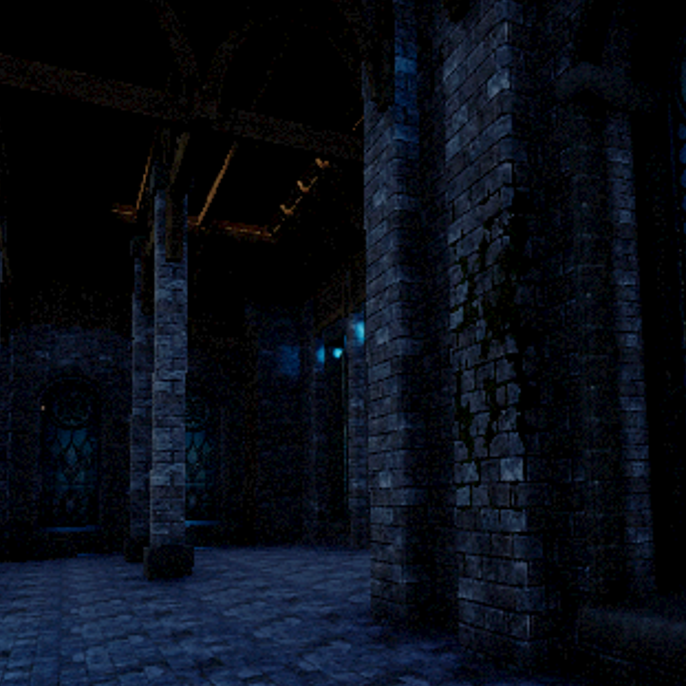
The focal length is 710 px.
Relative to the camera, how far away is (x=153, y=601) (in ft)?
31.1

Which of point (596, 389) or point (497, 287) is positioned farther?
point (497, 287)

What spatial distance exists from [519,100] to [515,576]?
3.60m

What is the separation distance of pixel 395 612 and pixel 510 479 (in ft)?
8.07

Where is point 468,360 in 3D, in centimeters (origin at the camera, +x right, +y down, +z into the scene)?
(105, 16, 567)

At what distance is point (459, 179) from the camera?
6060 mm

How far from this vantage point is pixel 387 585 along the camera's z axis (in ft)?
22.6

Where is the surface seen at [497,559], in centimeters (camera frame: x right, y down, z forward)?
(116, 163, 502)

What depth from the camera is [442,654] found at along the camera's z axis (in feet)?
17.6

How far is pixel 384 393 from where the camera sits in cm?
727

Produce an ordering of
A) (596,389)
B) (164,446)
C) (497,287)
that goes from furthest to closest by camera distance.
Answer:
(164,446)
(497,287)
(596,389)

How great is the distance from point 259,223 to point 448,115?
15.0 metres

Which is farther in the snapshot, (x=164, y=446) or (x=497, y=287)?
(x=164, y=446)

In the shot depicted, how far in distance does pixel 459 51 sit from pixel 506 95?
3.16 ft

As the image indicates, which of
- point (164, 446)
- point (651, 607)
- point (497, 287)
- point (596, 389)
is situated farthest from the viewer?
point (164, 446)

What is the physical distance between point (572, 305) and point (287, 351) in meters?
17.4

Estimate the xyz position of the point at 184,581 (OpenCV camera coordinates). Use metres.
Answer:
(-2.47, 3.89, 11.64)

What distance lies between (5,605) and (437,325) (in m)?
7.04

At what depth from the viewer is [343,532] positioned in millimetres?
17755

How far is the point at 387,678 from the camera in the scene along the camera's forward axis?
4755mm

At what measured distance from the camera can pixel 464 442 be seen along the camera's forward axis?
18.5ft

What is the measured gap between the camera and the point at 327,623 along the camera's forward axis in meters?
7.07
